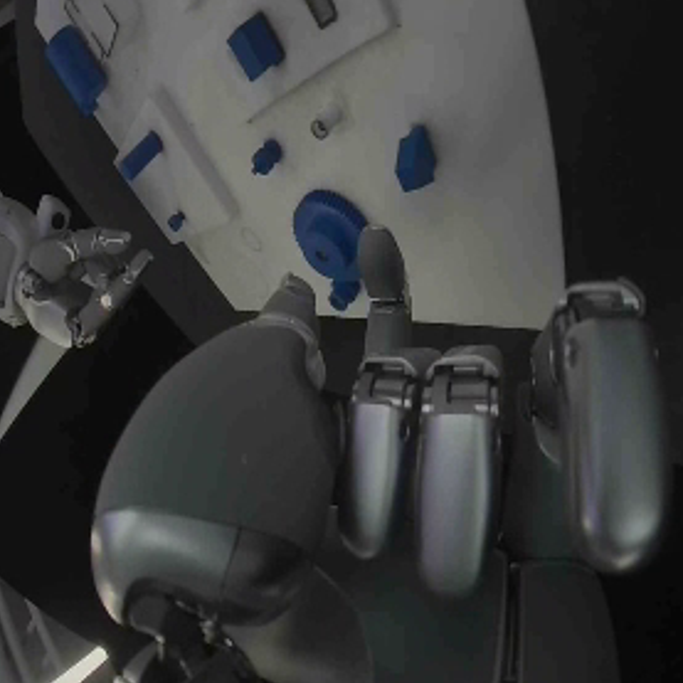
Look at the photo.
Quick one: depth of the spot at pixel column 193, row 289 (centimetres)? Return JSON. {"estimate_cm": 47}
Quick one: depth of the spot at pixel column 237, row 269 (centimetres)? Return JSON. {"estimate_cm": 34}
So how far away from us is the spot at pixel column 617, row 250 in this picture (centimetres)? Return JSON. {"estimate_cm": 12}
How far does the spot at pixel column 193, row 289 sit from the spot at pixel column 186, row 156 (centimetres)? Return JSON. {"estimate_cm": 27}
